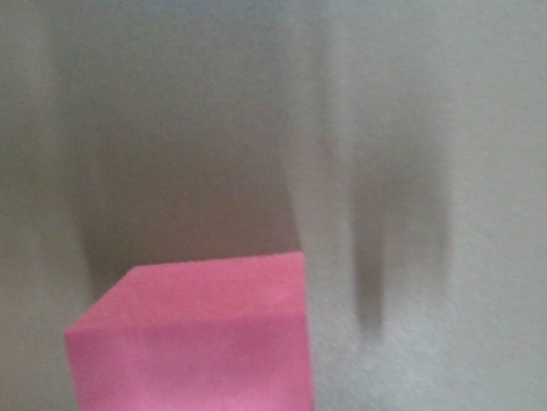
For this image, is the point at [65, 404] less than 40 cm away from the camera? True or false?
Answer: True
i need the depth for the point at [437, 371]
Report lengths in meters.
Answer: 0.188 m
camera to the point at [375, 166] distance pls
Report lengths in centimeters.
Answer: 17.7 cm
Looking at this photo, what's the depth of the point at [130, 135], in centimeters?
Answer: 18.1 cm
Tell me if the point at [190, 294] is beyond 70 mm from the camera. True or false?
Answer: True
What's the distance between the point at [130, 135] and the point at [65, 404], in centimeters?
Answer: 10.6 cm
